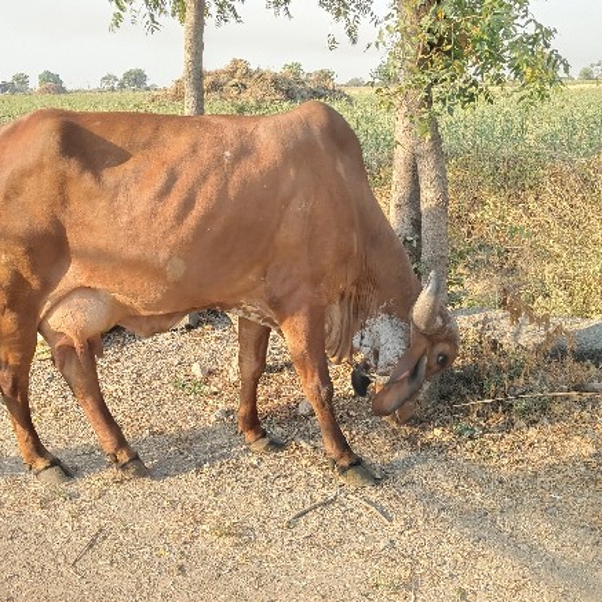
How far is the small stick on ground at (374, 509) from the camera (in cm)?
487.9
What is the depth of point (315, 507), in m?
4.922
